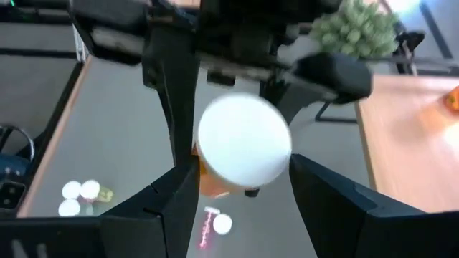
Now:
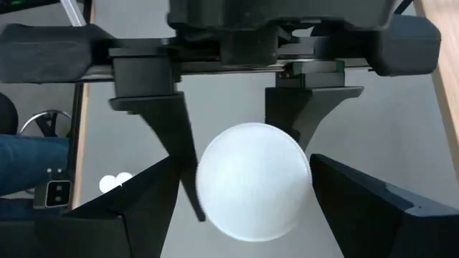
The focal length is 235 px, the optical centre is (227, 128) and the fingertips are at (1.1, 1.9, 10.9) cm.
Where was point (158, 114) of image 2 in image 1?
[174, 88]
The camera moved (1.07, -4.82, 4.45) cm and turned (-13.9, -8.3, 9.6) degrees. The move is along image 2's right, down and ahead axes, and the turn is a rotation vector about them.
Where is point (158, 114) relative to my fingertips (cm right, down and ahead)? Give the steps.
Match in image 1: (174, 88)
Lens distortion: small
Corrected for the turn = (174, 88) rotated by (13.9, 8.3, -9.6) degrees = (195, 35)
Disparity in y = 35 - 114 = -79 px
Pixels from centre = 35 - 128 = -93 px
Depth = (focal length × move down - pixels from centre × move ahead) / disparity = (235 × (-4.82) - (-93) × 4.45) / (-79) = (-1132.7 - (-413.85)) / (-79) = -718.85 / (-79) = 9.1 cm
Right of the camera = (x - centre x) × depth / focal length = (158 - 227) × 9.1 / 235 = -2.7 cm
Down from the camera = (y - centre y) × depth / focal length = (114 - 128) × 9.1 / 235 = -0.5 cm
From the fingertips = (right, down, depth) - fingertips = (-2.7, -0.5, 9.1) - (1.1, 1.9, 10.9) = (-3.8, -2.4, -1.8) cm
Is that point where the fingertips would close? no
